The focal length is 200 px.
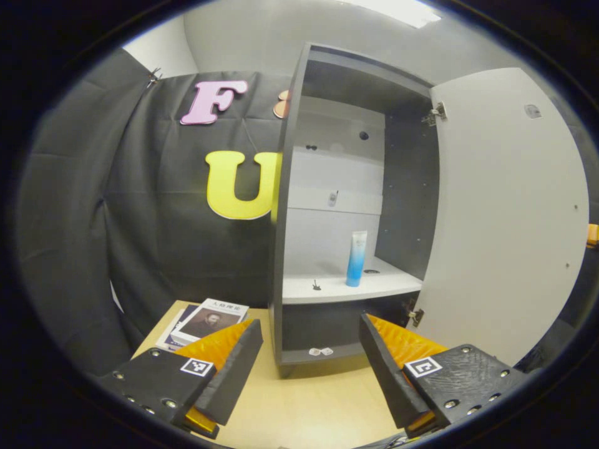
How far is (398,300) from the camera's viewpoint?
49.3 cm

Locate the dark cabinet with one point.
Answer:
(286,206)

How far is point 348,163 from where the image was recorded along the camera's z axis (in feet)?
2.05

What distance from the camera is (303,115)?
0.58 meters

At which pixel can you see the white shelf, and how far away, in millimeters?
(386, 284), 418 millimeters

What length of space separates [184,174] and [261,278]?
1.949ft

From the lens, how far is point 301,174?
0.60 metres

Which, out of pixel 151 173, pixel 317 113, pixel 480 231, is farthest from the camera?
pixel 151 173

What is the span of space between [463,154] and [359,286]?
411 mm

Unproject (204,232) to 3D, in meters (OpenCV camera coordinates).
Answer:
(-0.385, 0.037, 0.741)

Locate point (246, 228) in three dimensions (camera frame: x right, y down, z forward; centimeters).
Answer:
(-21.1, 1.8, 76.6)

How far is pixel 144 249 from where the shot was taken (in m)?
0.67

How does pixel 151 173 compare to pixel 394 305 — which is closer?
pixel 394 305

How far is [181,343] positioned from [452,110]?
999mm

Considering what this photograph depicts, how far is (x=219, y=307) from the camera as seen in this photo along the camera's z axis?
0.60 meters

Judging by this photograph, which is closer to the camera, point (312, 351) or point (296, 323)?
point (312, 351)

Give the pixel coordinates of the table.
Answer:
[311,399]

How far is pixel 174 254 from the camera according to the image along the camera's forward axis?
0.72m

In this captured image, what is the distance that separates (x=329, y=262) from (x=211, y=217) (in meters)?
0.50

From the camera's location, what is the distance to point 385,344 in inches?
3.72
